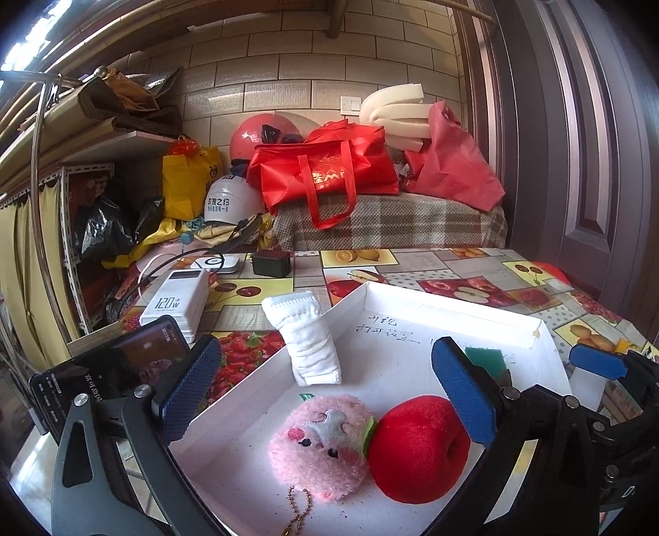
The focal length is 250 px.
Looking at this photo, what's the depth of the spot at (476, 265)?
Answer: 49.8 cm
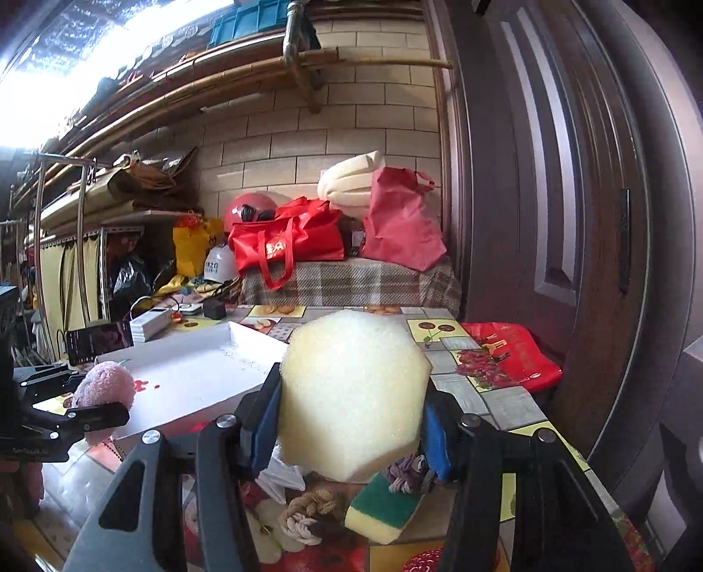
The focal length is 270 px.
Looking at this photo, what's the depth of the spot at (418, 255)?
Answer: 78.7 cm
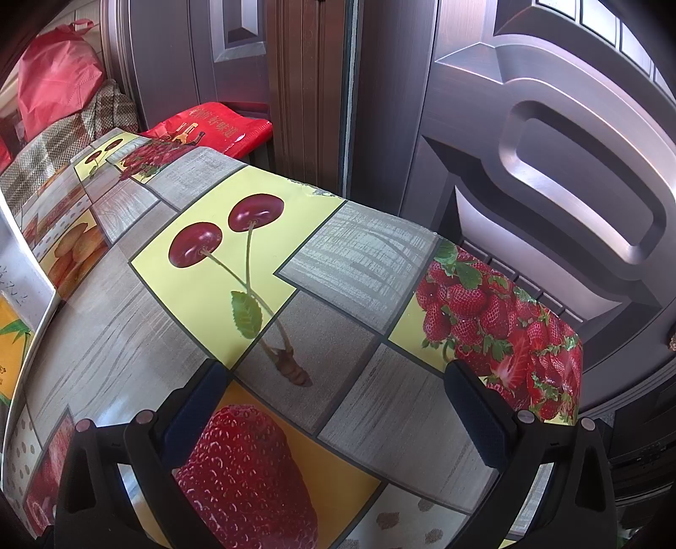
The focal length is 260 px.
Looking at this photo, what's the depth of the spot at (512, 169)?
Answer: 26.8 cm
